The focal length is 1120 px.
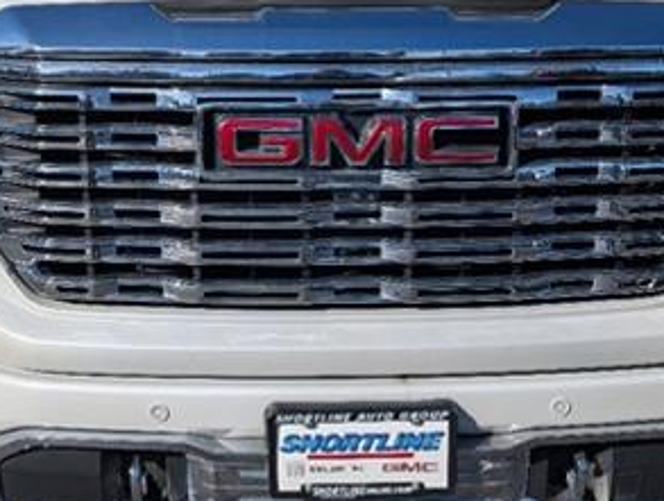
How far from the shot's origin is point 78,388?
88.8 inches

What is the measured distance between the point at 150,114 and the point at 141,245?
276 mm

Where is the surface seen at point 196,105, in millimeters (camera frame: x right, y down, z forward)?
(-273, -292, 2233)

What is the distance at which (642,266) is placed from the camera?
7.87 feet

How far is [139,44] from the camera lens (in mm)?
2230

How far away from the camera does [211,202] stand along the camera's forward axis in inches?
90.5

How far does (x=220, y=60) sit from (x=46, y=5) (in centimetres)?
41

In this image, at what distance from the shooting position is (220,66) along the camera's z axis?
7.26 feet

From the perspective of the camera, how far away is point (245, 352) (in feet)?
7.35

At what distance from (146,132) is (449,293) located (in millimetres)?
714

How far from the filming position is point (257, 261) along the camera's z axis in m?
2.31

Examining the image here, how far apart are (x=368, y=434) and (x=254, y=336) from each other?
11.8 inches

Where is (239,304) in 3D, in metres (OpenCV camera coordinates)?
(-0.19, 0.11, 2.33)

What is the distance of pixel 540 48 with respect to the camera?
2247mm

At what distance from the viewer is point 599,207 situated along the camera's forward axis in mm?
2351

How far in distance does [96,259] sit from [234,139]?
0.39m

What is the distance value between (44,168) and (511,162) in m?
0.96

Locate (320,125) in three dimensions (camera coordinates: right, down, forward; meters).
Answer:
(-0.02, -0.25, 2.24)
